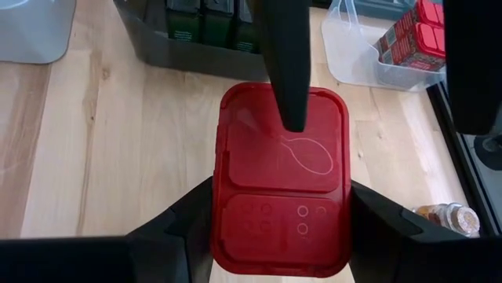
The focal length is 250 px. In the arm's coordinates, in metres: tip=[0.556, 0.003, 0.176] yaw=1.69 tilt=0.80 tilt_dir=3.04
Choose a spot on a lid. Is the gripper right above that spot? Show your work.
Lid: pixel (281, 232)
Going straight down, the gripper lands at: (276, 185)
Gap right in the picture ≈ -0.006 m
Gap up in the picture ≈ -0.020 m
Picture right, in the arm's axes = (cos(yaw), sin(yaw)) = (cos(1.69), sin(1.69)) = (-0.119, 0.993)
Picture up, in the arm's axes = (-sin(yaw), cos(yaw)) = (-0.993, -0.119)
Move = gap right · picture right + gap up · picture up = -0.006 · (-0.119, 0.993) + (-0.020) · (-0.993, -0.119) = (0.021, -0.004) m
Target = tip + move = (0.556, 0.003) + (0.021, -0.004) = (0.577, -0.001) m
Length of the move = √(0.021² + (-0.004)²) = 0.021 m
Lined up (within 0.02 m)? 0.021 ≥ 0.02, so no
